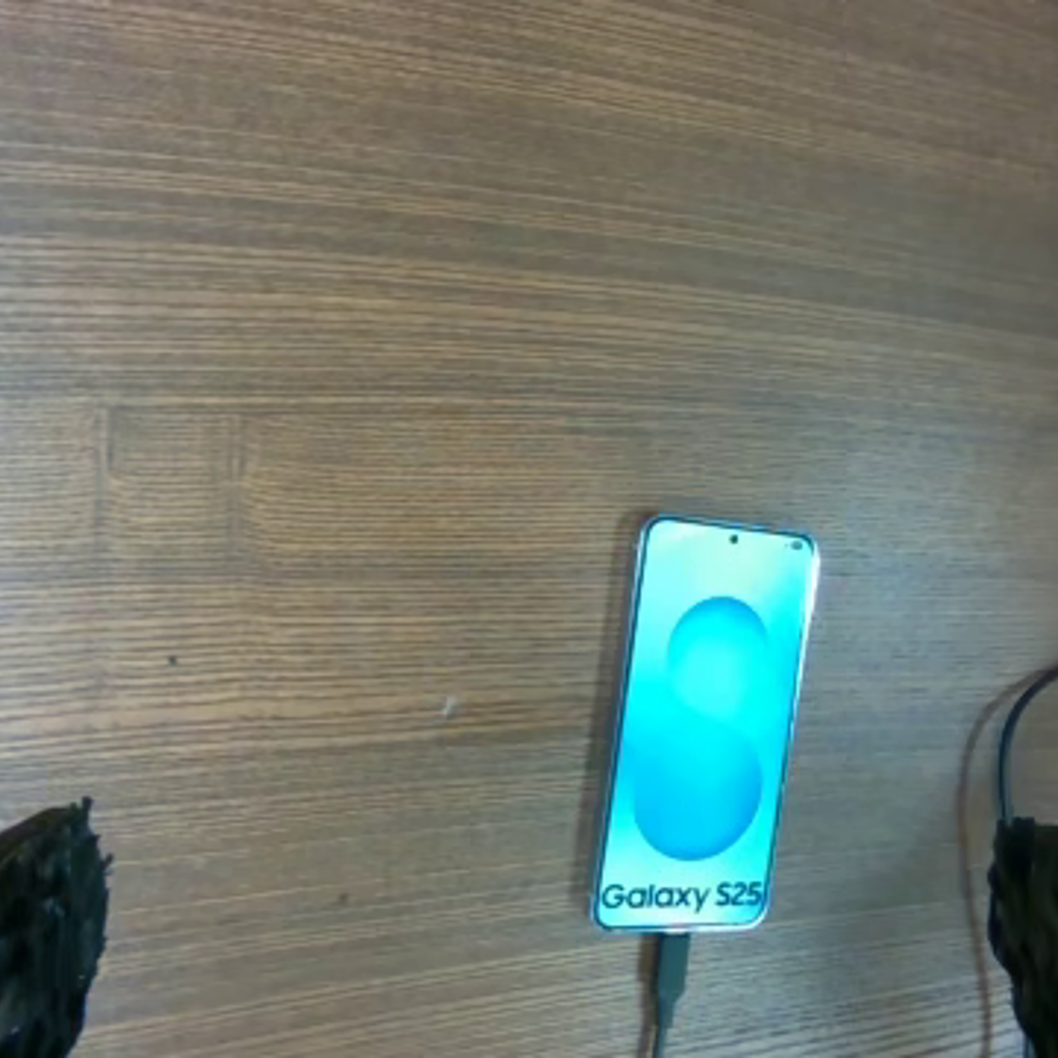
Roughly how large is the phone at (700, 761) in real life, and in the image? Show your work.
True size ≈ 14.5 cm
Edges: (678, 928), (733, 524)
Size in the image = sqrt((733 - 678)^2 + (928 - 524)^2) = 408 px
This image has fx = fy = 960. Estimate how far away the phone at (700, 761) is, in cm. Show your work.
Depth = focal length * true size / size in the image = 960 * 14.5 / 408 = 34.1 cm
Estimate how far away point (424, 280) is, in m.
0.301
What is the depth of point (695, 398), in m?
0.337
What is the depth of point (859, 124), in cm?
35.3
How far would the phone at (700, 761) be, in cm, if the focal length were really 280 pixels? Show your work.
Depth = focal length * true size / size in the image = 280 * 14.5 / 408 = 10.0 cm
